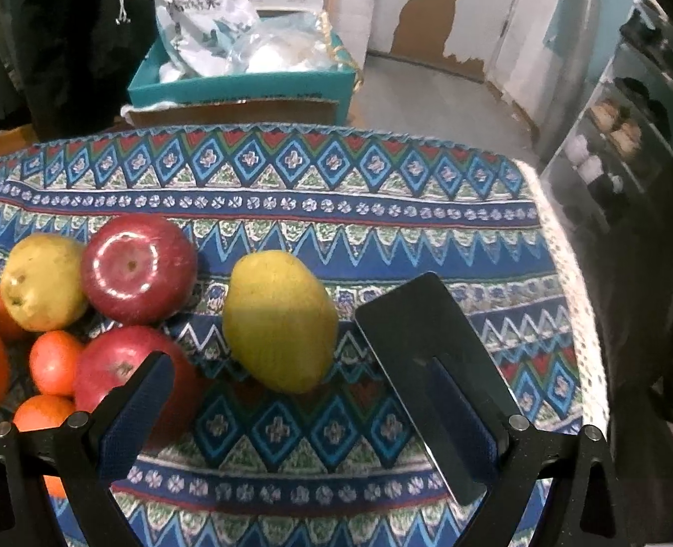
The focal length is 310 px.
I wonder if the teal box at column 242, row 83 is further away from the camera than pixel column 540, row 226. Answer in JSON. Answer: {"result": true}
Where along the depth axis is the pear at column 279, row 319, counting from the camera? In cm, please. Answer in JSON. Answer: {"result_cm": 14.4}
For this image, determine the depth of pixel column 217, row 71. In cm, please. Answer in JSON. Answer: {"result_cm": 39.0}
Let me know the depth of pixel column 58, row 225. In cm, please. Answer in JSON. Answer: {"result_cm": 18.8}
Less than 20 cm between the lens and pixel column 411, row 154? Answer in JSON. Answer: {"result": false}
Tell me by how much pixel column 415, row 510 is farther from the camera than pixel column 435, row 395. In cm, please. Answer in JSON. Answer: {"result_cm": 4.6}
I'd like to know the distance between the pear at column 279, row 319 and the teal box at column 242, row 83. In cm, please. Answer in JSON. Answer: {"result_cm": 38.3}
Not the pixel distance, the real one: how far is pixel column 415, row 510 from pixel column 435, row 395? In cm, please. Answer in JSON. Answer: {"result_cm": 11.4}
